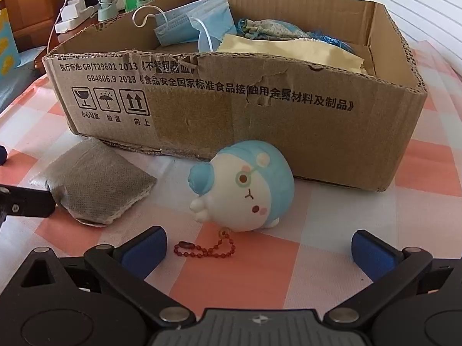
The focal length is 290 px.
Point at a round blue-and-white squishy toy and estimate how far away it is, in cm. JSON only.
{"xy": [245, 188], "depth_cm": 12.8}
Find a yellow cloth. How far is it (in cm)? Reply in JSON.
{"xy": [304, 49], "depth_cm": 25.8}
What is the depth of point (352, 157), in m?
0.156
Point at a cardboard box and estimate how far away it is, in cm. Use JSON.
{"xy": [343, 127], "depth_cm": 14.4}
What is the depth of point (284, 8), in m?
0.330
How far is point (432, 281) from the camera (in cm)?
8.3
